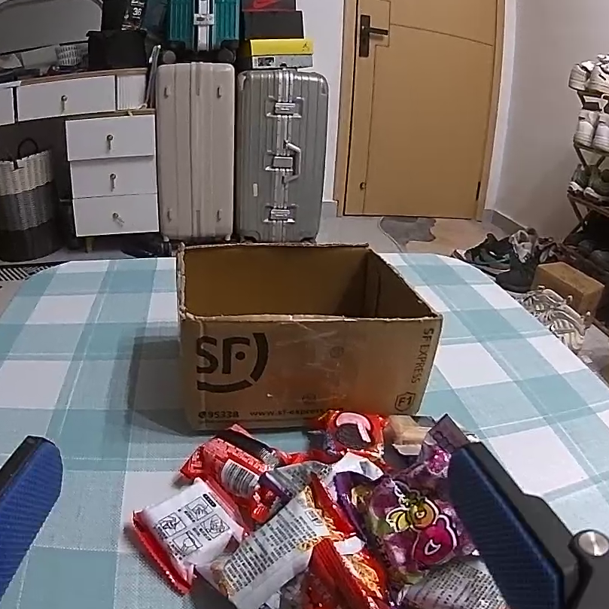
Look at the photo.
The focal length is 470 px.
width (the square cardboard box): 9.8 in
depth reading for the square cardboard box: 16.3 in
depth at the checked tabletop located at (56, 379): 20.7 in
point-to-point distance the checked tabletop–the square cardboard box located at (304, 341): 12.3 in
